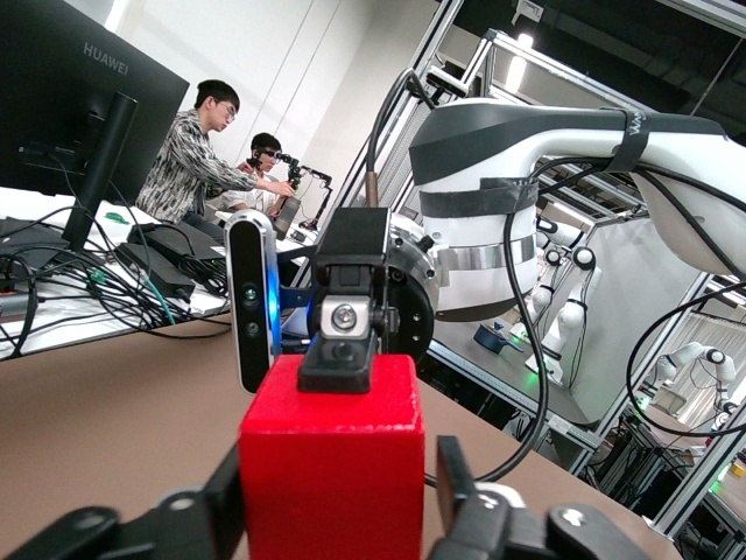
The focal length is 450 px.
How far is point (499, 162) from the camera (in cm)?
37.3
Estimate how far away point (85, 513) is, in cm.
10.4
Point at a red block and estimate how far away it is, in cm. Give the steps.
Position in the image: (332, 463)
Opposite edges: (240, 457), (423, 457)
Apparent size = 423 - 240 = 183 px
True size ≈ 4.5 cm
Distance from the camera = focal length × true size / apparent size = 450 × 4.5 / 183 = 11.1 cm
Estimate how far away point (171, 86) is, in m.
0.99
